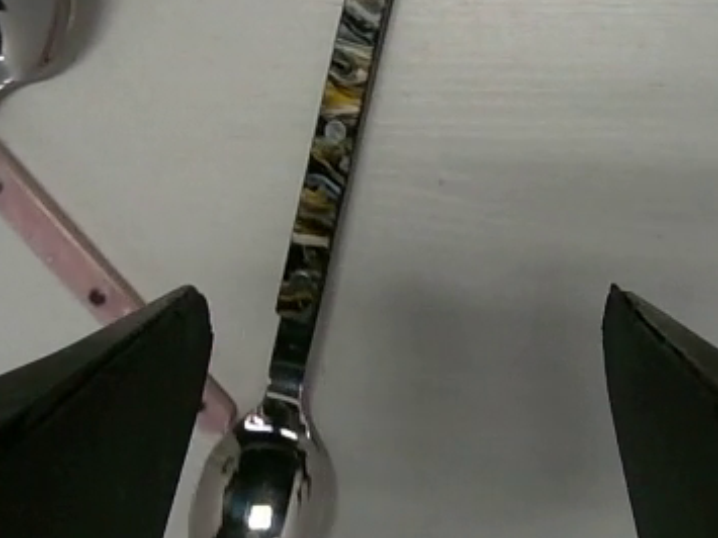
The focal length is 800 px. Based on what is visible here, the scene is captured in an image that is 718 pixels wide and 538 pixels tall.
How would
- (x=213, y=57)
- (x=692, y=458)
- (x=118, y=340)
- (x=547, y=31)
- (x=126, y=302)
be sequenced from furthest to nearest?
(x=126, y=302) > (x=213, y=57) > (x=547, y=31) > (x=118, y=340) > (x=692, y=458)

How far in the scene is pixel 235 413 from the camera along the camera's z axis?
26.6 cm

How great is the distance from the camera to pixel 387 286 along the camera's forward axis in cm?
24.4

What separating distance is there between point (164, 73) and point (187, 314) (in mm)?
124

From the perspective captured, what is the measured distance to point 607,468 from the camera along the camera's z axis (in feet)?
0.802

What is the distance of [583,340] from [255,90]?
0.404ft

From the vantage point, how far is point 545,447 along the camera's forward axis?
24.7cm

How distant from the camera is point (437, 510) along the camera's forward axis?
26.2cm

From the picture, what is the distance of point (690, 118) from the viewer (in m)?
0.210

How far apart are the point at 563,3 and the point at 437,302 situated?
0.095m

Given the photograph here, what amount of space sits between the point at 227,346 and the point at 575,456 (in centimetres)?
11.5

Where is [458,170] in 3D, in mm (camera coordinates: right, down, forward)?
(29, -29, 229)

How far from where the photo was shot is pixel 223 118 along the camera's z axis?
24.0 centimetres

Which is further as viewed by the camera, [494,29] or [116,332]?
[494,29]

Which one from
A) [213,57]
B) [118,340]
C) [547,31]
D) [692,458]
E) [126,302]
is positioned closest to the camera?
[692,458]

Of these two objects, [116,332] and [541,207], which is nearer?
[116,332]

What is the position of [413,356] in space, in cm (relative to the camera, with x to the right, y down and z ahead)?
(1.7, 2.7, 24.9)

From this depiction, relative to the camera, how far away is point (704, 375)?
0.323ft

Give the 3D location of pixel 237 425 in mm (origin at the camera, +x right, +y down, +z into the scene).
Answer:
(-38, 49, 260)

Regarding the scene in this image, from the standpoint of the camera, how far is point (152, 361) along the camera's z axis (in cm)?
12.3

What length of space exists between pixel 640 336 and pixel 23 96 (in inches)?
8.20

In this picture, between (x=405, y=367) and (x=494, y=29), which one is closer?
(x=494, y=29)

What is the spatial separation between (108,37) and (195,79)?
0.096 ft
